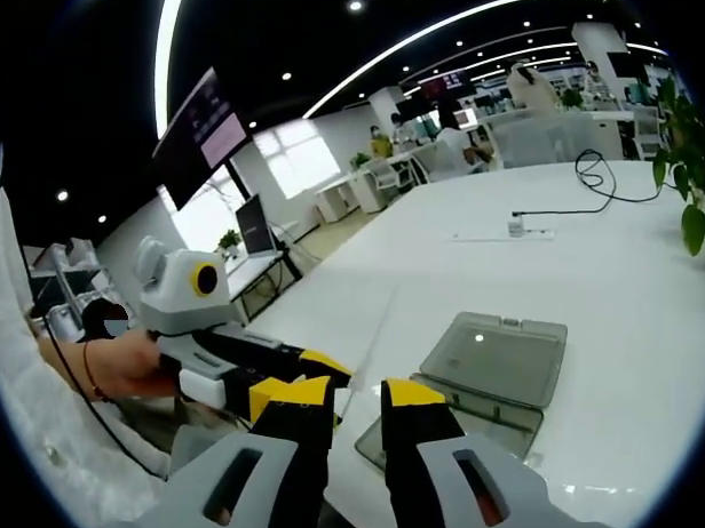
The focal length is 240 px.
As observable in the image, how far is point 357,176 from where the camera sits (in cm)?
388.3

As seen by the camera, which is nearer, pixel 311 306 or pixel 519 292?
pixel 519 292

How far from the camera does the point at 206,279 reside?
16.6 cm

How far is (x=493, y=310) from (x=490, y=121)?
148.9 cm

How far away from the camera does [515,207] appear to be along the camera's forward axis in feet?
1.814

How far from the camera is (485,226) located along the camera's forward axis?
549 mm

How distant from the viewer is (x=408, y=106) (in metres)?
3.205

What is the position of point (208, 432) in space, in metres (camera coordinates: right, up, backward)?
(-0.196, -0.225, -0.224)

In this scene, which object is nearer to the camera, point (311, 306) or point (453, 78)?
point (311, 306)

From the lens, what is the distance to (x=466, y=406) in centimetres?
22.0

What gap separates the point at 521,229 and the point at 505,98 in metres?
6.326

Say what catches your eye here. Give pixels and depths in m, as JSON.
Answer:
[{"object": "open plastic box", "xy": [477, 417], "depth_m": 0.204}]

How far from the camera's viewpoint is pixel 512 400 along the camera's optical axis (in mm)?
168

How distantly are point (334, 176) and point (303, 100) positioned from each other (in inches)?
81.39

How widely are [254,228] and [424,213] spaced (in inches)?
26.46

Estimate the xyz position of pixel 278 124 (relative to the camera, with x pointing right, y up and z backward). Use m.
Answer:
(-1.755, 3.323, -4.856)

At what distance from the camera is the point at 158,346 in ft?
0.411

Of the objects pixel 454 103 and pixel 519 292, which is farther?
pixel 454 103
